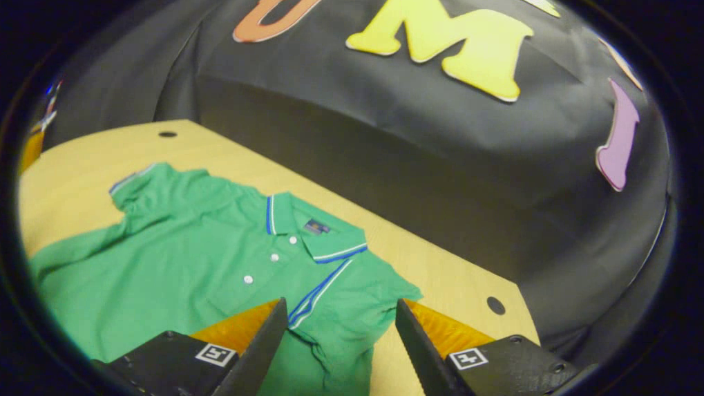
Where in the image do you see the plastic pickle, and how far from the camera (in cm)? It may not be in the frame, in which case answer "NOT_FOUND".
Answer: NOT_FOUND
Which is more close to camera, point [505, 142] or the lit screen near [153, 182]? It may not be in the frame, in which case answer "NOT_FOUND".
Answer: NOT_FOUND
Does this frame include the shirt? Answer yes or no.
Answer: yes
